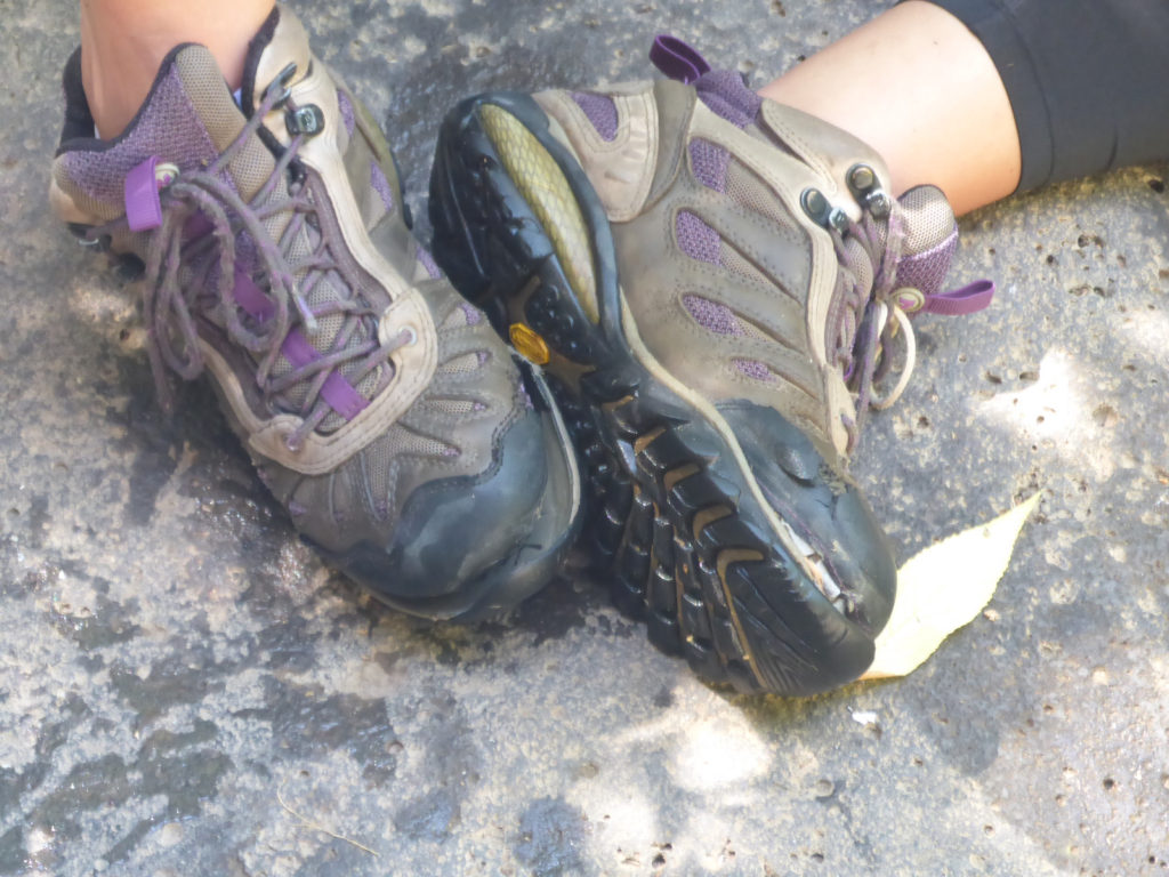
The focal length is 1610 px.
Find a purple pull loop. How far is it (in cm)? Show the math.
Location: (143, 196)
Endpoints: (143, 231), (146, 159)
Span in the image = √((146 - 143)² + (231 - 159)²) = 72 px
Actual span ≈ 2.7 cm
Distance from the camera = focal length · actual span / span in the image = 1610 · 2.7 / 72 = 60.4 cm
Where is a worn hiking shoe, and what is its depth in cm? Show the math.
Location: (707, 343)
Endpoints: (607, 90), (837, 684)
Span in the image = √((837 - 607)² + (684 - 90)²) = 637 px
Actual span ≈ 25.8 cm
Distance from the camera = focal length · actual span / span in the image = 1610 · 25.8 / 637 = 65.2 cm
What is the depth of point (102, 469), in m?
0.69
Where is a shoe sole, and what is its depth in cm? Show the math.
Location: (631, 416)
Endpoints: (453, 111), (795, 691)
Span in the image = √((795 - 453)² + (691 - 111)²) = 673 px
Actual span ≈ 26.7 cm
Distance from the camera = focal length · actual span / span in the image = 1610 · 26.7 / 673 = 63.9 cm
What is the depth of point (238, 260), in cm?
62.9
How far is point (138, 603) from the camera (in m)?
0.67
